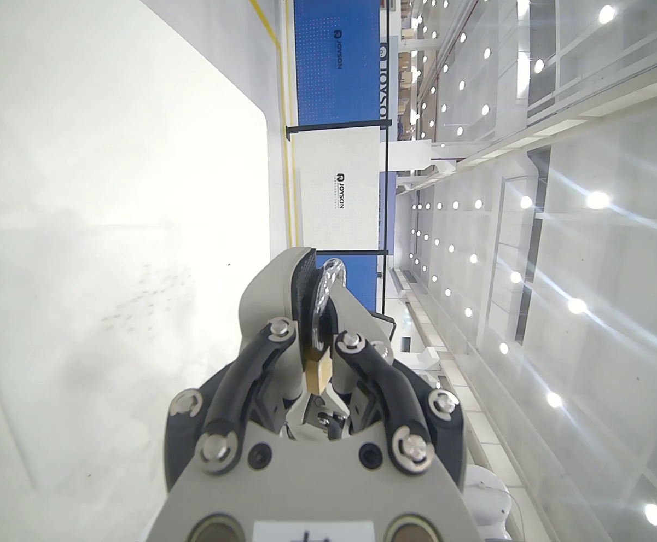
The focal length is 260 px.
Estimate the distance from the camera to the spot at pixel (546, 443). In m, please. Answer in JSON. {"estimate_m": 4.56}
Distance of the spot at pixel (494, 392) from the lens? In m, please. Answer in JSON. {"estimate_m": 5.79}
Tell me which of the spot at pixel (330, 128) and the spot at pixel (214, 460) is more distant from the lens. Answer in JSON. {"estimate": "spot at pixel (330, 128)"}
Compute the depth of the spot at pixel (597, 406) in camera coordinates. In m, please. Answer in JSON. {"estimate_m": 3.73}
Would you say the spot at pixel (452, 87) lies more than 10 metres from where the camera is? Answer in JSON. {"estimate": false}
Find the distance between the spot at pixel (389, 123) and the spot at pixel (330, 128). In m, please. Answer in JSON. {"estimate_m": 0.65}
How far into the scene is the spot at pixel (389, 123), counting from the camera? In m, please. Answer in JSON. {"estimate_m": 2.85}
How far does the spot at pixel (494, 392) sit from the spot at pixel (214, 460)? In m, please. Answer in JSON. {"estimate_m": 7.38}
